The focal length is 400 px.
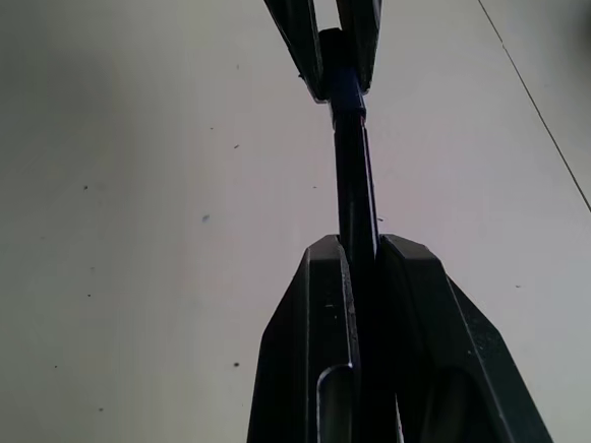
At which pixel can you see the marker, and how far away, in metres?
(354,186), 0.097 metres

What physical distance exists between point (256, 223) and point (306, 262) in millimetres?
118

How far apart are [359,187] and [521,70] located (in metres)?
0.27

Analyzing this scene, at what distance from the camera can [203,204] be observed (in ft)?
0.64

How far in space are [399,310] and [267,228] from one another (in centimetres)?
13.0

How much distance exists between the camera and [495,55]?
298 mm

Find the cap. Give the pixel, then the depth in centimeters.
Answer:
(337, 70), 11.1 centimeters

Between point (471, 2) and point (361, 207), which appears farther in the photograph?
point (471, 2)

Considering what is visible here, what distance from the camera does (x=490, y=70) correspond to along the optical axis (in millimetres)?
288

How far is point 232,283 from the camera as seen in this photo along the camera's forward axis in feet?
0.59

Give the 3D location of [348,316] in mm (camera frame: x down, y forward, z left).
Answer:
(15, 64, -9)

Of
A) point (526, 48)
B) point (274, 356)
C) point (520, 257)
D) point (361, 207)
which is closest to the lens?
point (274, 356)

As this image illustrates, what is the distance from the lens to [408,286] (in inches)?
2.69

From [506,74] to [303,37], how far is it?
0.797ft

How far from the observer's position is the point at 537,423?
53 millimetres

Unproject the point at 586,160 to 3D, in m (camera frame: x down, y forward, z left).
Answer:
(-0.041, 0.262, -0.194)

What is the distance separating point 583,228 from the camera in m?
0.23

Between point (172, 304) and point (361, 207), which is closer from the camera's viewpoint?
point (361, 207)

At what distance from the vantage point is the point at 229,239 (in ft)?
0.62
